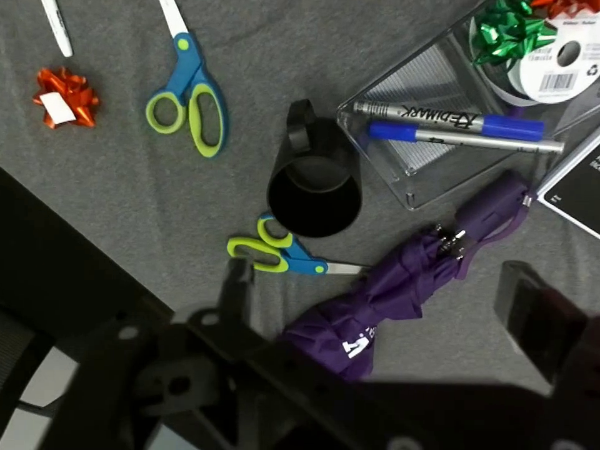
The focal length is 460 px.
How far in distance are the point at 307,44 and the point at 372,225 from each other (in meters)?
0.21

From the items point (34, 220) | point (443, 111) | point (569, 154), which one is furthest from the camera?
point (34, 220)

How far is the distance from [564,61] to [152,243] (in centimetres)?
47.1

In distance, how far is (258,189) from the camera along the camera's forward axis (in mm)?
513

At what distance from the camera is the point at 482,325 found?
587mm

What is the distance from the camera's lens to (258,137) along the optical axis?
18.81 inches

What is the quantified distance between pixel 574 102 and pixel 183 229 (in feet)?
1.40

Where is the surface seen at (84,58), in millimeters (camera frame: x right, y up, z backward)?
(-213, 164, -450)

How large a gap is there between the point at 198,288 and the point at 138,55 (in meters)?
0.30

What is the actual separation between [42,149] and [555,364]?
541mm

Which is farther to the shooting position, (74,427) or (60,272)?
(60,272)

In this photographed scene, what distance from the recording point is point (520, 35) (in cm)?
35.1

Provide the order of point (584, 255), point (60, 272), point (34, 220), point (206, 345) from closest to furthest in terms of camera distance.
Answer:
1. point (206, 345)
2. point (584, 255)
3. point (34, 220)
4. point (60, 272)

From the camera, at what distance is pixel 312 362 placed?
92 millimetres

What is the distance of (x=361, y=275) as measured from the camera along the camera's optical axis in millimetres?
566

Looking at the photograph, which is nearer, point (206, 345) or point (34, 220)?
point (206, 345)

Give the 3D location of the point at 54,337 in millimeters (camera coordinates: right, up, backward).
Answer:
(-612, -279, -1133)

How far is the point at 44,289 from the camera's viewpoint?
102.8 cm

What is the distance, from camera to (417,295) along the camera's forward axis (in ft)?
1.66

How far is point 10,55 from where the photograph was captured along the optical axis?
0.46m

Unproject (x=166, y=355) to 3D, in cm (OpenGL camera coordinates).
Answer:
(-3.2, -3.1, -10.9)

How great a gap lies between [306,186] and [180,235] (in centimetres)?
18.7

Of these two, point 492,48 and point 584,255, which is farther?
point 584,255
